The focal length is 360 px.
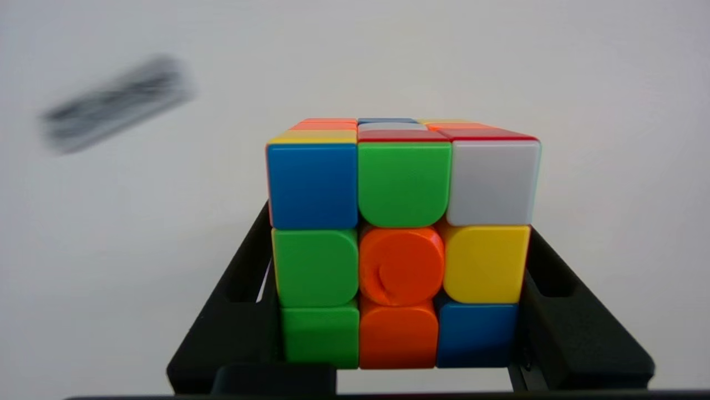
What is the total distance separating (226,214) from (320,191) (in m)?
0.24

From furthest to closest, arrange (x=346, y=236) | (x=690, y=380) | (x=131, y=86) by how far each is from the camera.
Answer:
(x=131, y=86), (x=690, y=380), (x=346, y=236)

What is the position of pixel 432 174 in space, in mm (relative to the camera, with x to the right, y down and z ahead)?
(15, -6, 74)

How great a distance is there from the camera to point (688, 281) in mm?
249

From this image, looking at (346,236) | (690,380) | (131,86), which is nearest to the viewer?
(346,236)

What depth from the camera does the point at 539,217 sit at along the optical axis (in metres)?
0.26

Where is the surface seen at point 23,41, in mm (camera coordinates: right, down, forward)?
(-295, -143, 312)

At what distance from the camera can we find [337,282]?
81 mm

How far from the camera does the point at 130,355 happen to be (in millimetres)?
299

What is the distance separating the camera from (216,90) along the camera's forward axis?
0.955 ft

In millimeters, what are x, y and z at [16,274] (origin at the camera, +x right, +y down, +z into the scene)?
(-302, 61, 311)

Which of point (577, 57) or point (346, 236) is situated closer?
point (346, 236)

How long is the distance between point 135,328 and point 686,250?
427 millimetres

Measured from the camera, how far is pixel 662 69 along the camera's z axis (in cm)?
25.2

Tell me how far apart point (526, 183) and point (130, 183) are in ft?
1.05

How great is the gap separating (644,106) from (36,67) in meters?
0.49

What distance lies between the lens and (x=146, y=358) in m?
0.30

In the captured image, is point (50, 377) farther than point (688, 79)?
Yes

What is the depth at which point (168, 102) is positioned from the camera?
0.29 metres

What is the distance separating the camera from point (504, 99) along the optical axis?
0.869 feet

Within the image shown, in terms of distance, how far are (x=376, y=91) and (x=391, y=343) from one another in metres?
0.23

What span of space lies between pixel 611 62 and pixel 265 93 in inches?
10.24
